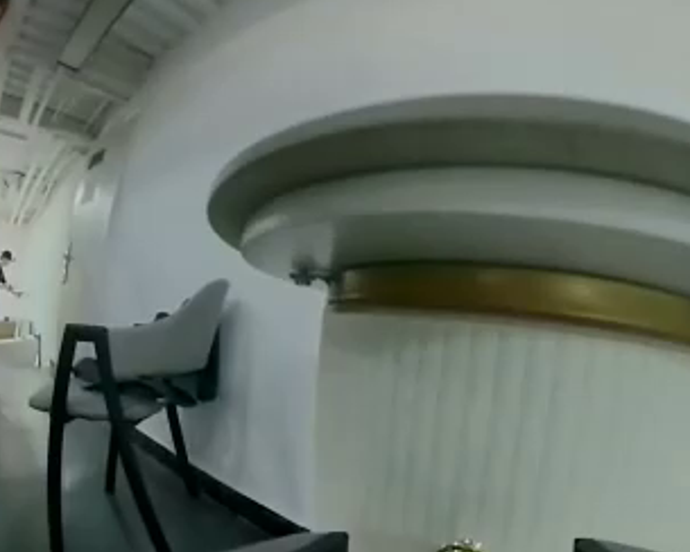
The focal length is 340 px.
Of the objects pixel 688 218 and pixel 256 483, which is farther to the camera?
pixel 256 483

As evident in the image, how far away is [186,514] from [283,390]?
59.0 centimetres

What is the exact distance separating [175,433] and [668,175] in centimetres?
141.2

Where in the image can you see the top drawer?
(399,535)

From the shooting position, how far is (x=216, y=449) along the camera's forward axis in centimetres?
113.8

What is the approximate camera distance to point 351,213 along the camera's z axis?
0.125 m

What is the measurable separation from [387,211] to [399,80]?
100.3cm

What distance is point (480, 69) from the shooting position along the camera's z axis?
80.4 cm

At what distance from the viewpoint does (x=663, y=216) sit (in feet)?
0.234

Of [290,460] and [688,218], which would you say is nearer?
[688,218]

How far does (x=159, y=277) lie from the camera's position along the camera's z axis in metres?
1.583

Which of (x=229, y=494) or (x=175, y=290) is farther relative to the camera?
(x=175, y=290)

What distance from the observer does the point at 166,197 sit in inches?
67.14

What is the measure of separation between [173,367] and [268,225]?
2.824 ft

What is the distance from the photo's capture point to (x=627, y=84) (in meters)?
0.568

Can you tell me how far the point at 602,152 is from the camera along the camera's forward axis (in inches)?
2.88

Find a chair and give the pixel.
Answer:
[127,397]

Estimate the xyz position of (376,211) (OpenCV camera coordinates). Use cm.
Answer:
(1.0, -2.2, 11.8)

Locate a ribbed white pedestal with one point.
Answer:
[523,410]

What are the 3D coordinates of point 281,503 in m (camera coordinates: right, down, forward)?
(-0.232, 0.656, 0.905)

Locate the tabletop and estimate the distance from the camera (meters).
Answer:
[639, 173], 0.072 meters
